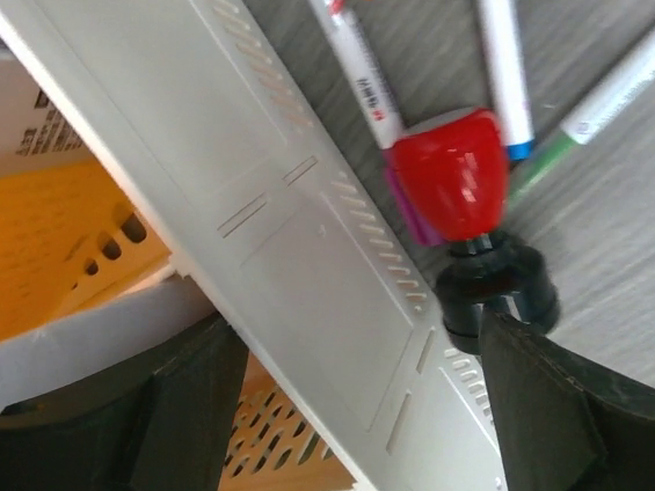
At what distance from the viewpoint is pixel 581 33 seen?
143 millimetres

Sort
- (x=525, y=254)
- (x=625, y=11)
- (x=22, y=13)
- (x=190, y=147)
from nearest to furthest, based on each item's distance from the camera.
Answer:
(x=22, y=13) < (x=190, y=147) < (x=625, y=11) < (x=525, y=254)

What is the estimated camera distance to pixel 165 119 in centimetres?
11.1

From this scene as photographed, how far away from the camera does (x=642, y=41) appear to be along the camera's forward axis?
0.447 feet

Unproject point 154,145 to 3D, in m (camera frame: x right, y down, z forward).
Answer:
(-0.035, -0.020, 0.105)

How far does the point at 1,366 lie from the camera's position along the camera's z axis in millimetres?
94

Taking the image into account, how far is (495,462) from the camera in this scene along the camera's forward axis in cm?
18.3

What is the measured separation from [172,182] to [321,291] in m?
0.048

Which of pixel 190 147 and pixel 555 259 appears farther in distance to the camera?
pixel 555 259

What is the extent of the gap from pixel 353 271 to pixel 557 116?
0.083 metres

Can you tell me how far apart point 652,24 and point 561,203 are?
5.9 centimetres

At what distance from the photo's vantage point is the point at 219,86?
0.133 metres

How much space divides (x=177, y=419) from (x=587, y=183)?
0.469ft

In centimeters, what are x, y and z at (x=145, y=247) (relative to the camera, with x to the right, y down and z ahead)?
(-8.5, 0.1, 24.5)

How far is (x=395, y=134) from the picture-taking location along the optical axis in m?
0.173

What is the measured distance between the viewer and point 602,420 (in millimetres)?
69

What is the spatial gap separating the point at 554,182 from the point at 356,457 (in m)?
0.112

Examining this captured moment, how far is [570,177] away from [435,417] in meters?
0.092

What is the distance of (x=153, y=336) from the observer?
109mm

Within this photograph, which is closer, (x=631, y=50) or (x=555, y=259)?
(x=631, y=50)

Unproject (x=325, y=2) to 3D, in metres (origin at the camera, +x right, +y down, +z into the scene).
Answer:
(0.000, -0.079, 0.164)

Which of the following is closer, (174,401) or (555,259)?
(174,401)

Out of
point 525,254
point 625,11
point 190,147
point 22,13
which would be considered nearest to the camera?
point 22,13
